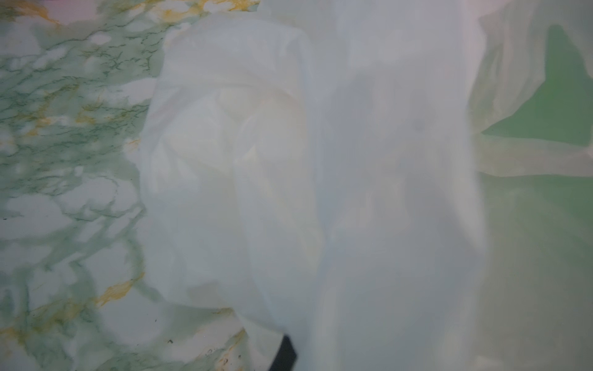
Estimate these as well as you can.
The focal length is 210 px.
Compared with pixel (173, 303), pixel (67, 41) is farther from the lens by 33 mm.
The depth at pixel (117, 358) is 153 mm.
From the viewpoint of this photo, pixel (135, 313) is 160 mm away.
Pixel (144, 304) has a depth from the camera of 161 mm.
